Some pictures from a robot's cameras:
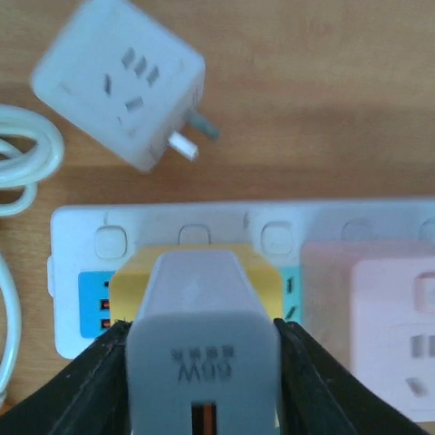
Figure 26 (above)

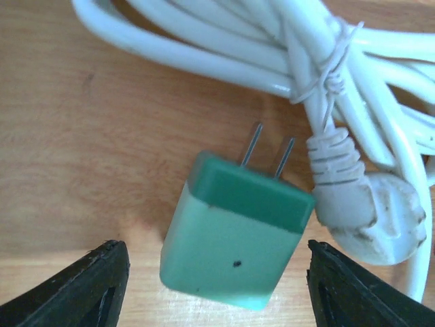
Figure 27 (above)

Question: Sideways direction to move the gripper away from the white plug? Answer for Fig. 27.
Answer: left

